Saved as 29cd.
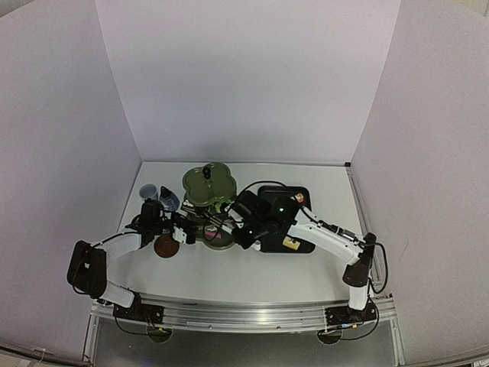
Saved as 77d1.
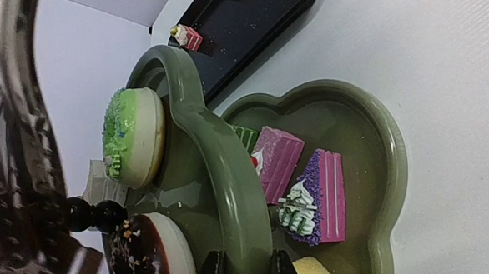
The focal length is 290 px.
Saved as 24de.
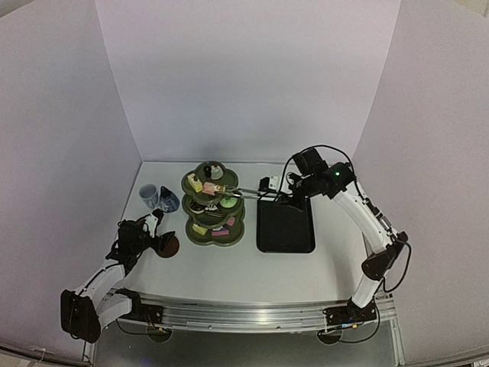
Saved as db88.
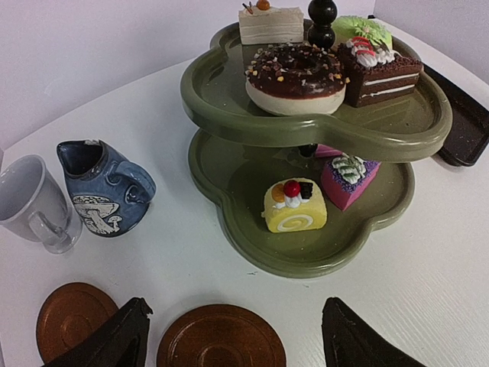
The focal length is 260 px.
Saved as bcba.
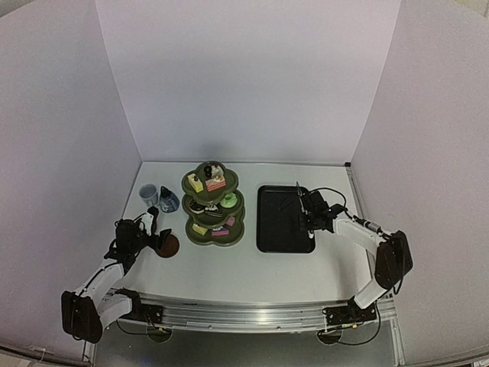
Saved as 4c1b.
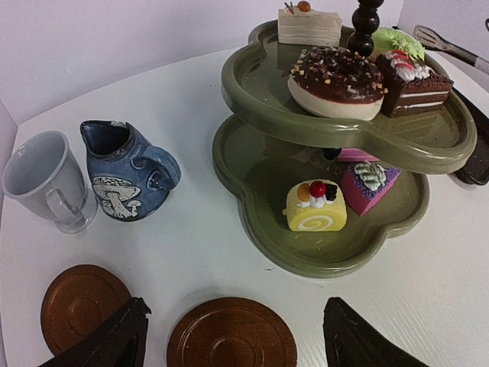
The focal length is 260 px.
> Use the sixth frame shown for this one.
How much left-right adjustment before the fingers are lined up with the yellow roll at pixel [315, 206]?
Right 6.8 centimeters
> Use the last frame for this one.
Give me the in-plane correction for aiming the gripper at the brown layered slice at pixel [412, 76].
Right 12.1 centimeters, up 9.1 centimeters
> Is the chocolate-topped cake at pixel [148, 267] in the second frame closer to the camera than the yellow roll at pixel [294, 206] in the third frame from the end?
Yes
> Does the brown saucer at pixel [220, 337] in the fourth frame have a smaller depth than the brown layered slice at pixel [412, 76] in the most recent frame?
No
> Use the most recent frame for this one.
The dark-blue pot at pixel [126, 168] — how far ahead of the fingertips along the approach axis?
15.0 centimeters
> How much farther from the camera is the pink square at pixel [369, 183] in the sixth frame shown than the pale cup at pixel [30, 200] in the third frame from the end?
6.2 centimeters
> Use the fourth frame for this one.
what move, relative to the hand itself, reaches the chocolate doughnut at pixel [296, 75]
Right 3.5 centimeters, up 8.2 centimeters, forward 9.4 centimeters
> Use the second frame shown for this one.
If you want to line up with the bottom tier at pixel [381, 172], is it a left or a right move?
Right
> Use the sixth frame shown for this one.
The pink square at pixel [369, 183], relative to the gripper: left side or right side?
Right
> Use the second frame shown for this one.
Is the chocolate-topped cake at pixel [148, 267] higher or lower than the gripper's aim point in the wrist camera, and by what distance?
Down 2.8 centimeters
